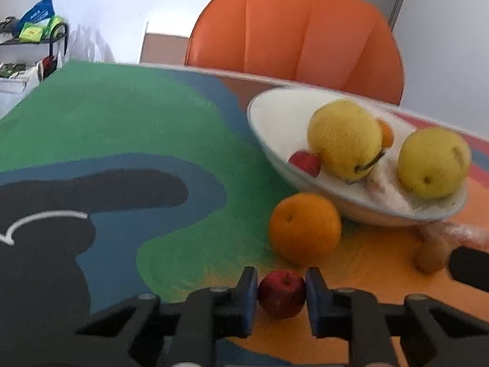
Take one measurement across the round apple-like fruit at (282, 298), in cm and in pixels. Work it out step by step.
Physical size ≈ 2.2 cm
Edges: (278, 269), (285, 318)
Size in pixels = sqrt((285 - 278)^2 + (318 - 269)^2) = 49 px
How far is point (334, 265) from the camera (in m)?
0.205
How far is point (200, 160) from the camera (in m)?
0.256
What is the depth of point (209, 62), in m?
0.600
